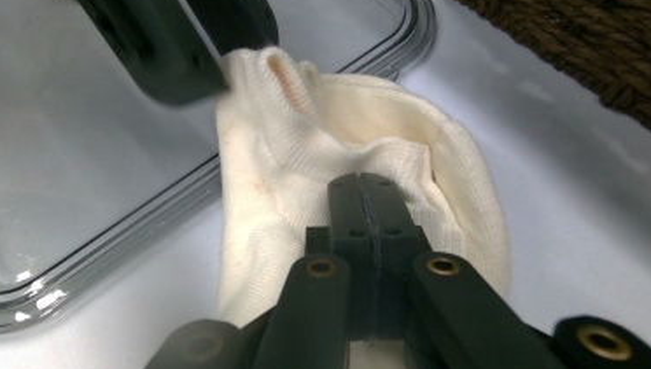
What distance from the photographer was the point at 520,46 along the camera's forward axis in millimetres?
142

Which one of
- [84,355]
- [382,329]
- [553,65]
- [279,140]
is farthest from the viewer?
[553,65]

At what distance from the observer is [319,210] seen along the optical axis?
0.305ft

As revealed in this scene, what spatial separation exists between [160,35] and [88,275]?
81 mm

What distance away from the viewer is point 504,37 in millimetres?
144

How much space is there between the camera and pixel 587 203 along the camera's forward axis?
4.52 inches

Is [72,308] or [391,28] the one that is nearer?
[72,308]

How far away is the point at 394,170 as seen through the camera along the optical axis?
9.2 cm

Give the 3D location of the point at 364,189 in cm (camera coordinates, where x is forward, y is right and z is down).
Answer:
(8.4, 0.9, 0.1)

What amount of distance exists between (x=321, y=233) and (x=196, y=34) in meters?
0.06

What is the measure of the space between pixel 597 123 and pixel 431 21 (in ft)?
0.23

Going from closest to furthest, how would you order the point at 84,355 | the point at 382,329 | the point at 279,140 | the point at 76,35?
the point at 382,329 → the point at 279,140 → the point at 84,355 → the point at 76,35

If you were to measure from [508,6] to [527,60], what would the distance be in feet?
0.07

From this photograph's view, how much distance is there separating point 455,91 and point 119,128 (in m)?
0.13

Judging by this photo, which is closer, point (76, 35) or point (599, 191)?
point (599, 191)

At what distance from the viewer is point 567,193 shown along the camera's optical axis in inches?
4.60

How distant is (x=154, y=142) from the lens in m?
0.14

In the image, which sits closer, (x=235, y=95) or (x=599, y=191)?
(x=235, y=95)

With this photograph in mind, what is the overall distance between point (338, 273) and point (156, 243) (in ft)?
0.29

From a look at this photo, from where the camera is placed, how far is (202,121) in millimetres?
143

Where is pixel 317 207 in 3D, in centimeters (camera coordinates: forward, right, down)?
(9.3, -0.2, 0.6)

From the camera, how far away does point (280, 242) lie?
90 millimetres

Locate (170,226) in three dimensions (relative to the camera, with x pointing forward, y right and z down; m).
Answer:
(0.126, -0.051, 0.014)
